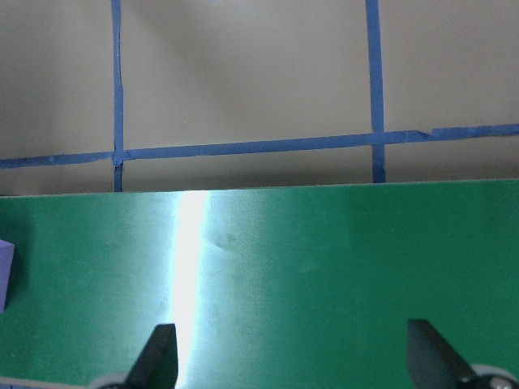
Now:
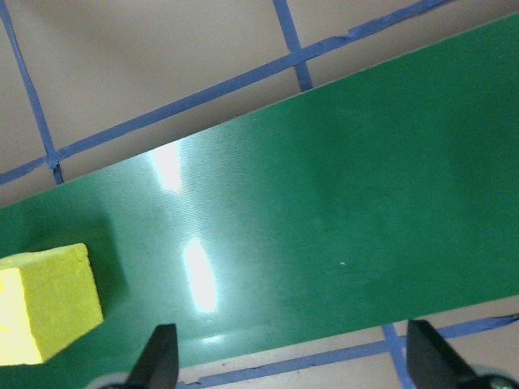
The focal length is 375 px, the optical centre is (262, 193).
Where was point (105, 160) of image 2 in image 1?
[167, 173]
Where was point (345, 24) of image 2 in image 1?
[431, 123]
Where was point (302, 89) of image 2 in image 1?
[372, 171]
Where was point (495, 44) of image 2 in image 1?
out of view
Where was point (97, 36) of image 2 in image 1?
[196, 61]
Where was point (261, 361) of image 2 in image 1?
out of view
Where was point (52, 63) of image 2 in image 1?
[146, 71]
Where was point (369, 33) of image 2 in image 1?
[451, 138]
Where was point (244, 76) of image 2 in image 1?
[323, 140]
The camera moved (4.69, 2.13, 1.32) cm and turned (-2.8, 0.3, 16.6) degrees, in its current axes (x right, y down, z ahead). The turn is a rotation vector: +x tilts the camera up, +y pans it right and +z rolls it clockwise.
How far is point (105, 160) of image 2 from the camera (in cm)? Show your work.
Match in image 1: (167, 173)
Lens distortion: small
Corrected for the turn = (167, 173) rotated by (2.8, -0.3, -16.6) degrees = (160, 183)
Parallax in x = 160 - 105 = 55 px
Pixels from centre = 160 - 262 = -102 px
Depth = (focal length * move right - pixels from centre * move ahead) / parallax = (375 * 4.69 - (-102) * 1.32) / 55 = (1758.75 - (-134.64)) / 55 = 1893.39 / 55 = 34.4 cm
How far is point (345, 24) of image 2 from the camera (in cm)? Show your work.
Match in image 1: (431, 123)
Lens distortion: small
Corrected for the turn = (431, 123) rotated by (2.8, -0.3, -16.6) degrees = (401, 58)
Parallax in x = 401 - 345 = 56 px
Pixels from centre = 401 - 262 = 139 px
Depth = (focal length * move right - pixels from centre * move ahead) / parallax = (375 * 4.69 - 139 * 1.32) / 56 = (1758.75 - 183.48) / 56 = 1575.27 / 56 = 28.1 cm
